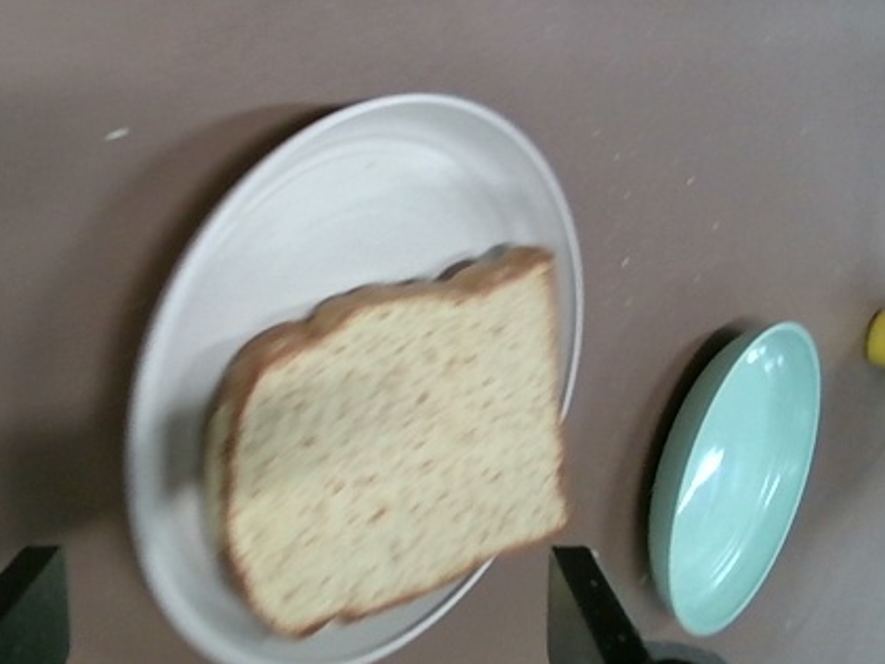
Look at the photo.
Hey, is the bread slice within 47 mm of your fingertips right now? no
